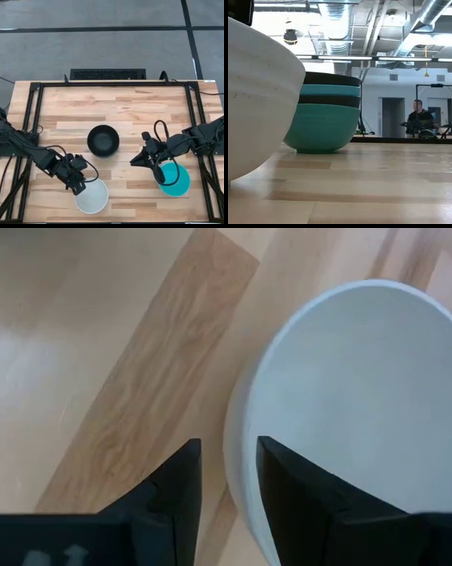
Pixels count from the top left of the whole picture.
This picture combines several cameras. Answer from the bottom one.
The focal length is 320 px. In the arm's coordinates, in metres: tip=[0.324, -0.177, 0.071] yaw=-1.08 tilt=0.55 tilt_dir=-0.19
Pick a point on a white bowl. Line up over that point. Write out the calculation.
White bowl: pixel (372, 403)
Where the gripper would land: (169, 438)
Error right in the picture ≈ 0.120 m
Error up in the picture ≈ 0.020 m
Picture right, in the arm's axes = (cos(yaw), sin(yaw)) = (cos(-1.08), sin(-1.08)) = (0.471, -0.882)
Picture up, in the arm's axes = (-sin(yaw), cos(yaw)) = (0.882, 0.471)
Move = error right × picture right + error up × picture up = 0.120 × (0.471, -0.882) + 0.020 × (0.882, 0.471) = (0.074, -0.096) m
Goal = tip + move = (0.324, -0.177) + (0.074, -0.096) = (0.398, -0.273) m
Length of the move = √(0.074² + (-0.096)²) = 0.121 m
Lined up before moving (within 0.02 m)? 0.121 ≥ 0.02, so no
